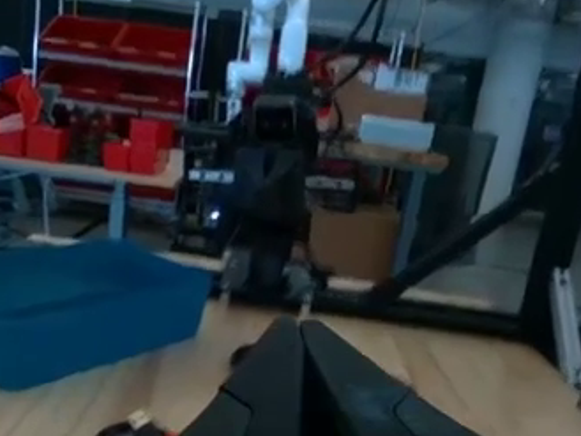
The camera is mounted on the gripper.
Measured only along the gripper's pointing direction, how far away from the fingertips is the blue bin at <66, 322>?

351 mm

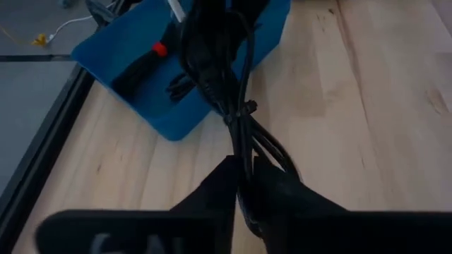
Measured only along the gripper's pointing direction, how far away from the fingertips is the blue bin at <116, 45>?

256 mm

